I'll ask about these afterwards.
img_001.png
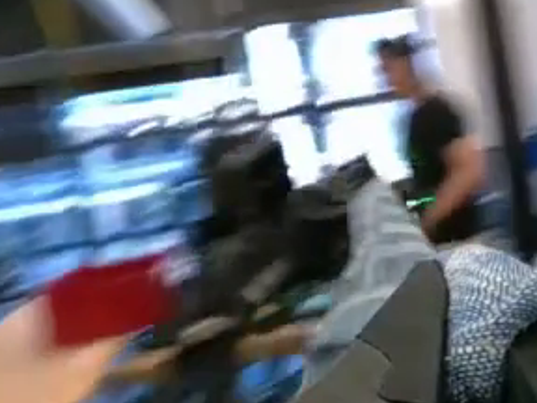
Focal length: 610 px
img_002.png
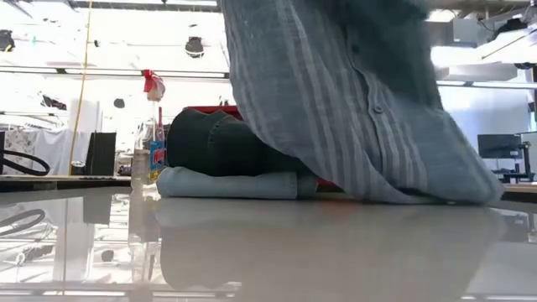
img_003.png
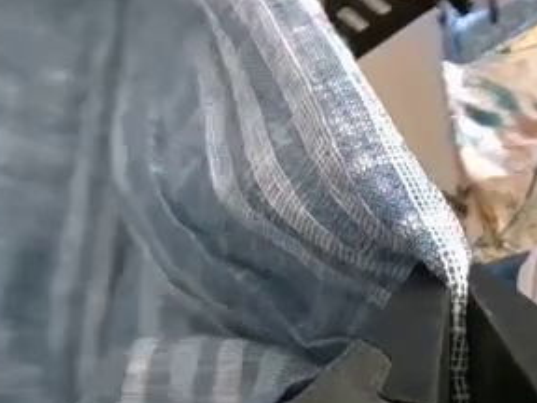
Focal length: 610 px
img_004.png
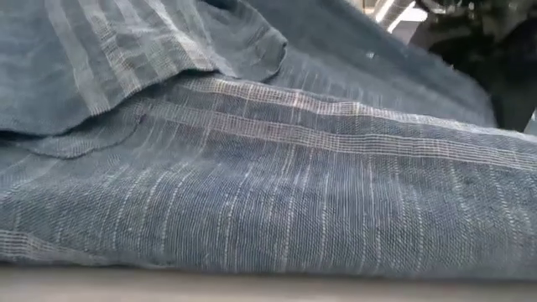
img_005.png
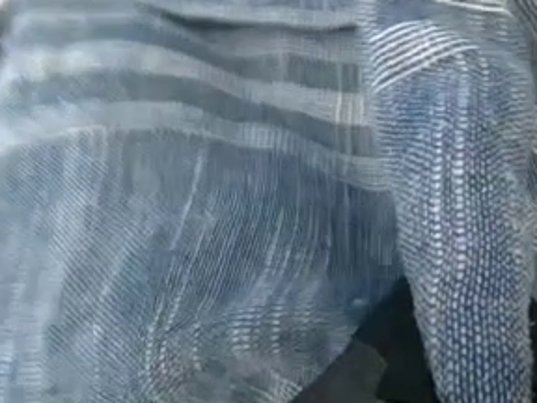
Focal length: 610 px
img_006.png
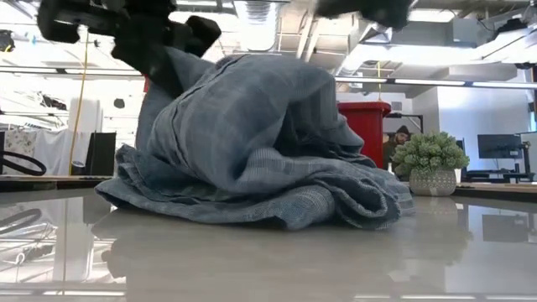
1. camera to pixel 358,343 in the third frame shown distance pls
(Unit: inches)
That's 2.9 inches.
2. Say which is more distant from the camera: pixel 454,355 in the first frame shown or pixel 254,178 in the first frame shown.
It would be pixel 254,178 in the first frame shown.
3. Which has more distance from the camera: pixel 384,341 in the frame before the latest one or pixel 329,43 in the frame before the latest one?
I think pixel 329,43 in the frame before the latest one.
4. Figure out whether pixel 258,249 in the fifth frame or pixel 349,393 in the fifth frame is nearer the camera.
Pretty sure it's pixel 349,393 in the fifth frame.
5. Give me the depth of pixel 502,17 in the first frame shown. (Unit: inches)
About 23.1 inches from the camera.
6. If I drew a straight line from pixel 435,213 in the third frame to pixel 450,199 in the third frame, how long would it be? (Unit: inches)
92.1 inches or so.
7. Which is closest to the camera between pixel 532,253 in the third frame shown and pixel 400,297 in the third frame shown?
Pixel 400,297 in the third frame shown.
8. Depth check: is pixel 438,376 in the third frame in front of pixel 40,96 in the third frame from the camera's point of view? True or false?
true
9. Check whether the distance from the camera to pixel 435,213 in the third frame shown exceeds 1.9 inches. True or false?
true
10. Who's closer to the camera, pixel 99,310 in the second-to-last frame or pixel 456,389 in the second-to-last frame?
Pixel 456,389 in the second-to-last frame is nearer.
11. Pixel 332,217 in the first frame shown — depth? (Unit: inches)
17.8 inches or so.
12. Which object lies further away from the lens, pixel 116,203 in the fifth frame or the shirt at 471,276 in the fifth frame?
Pixel 116,203 in the fifth frame is the farther one.
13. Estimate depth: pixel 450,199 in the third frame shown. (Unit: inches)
Somewhere near 91.9 inches.
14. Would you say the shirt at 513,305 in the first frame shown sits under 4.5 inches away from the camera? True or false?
true
